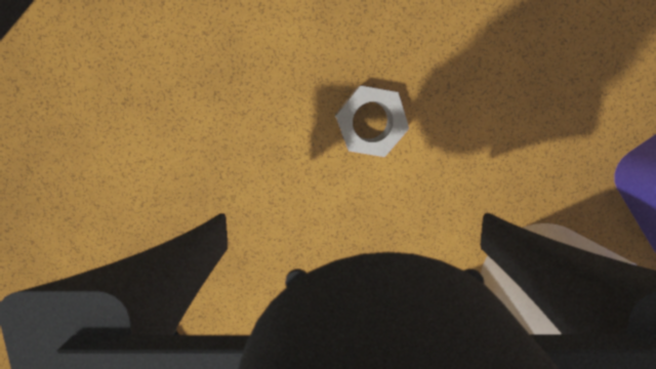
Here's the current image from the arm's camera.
Operator: The nut located at <391, 129> to the spot at <28, 64>, how far in inches? Use a full sentence.
Robot: Between the nut located at <391, 129> and the spot at <28, 64>, the distance is 8.9 inches.
Operator: The spot at <419, 144> to the spot at <118, 228>, how far in inches? Use a full sentence.
Robot: Between the spot at <419, 144> and the spot at <118, 228>, the distance is 8.3 inches.
Operator: The spot at <173, 7> to the spot at <32, 247>, how far in inches? Use a full sentence.
Robot: Between the spot at <173, 7> and the spot at <32, 247>, the distance is 7.5 inches.
Operator: The spot at <446, 250> to the spot at <136, 185>, how far in inches? Use a full sentence.
Robot: Between the spot at <446, 250> and the spot at <136, 185>, the distance is 8.5 inches.
Operator: depth from camera for the nut located at <391, 129>
Measure in inches. Use a full sentence.
Robot: The nut located at <391, 129> appears at a camera distance of 8.6 inches.
Operator: Is distance camera to the spot at <446, 250> smaller than 8 inches? (Y/N)
Robot: N
Operator: Does the spot at <118, 228> lie beyond 13 inches of the camera? (Y/N)
Robot: N
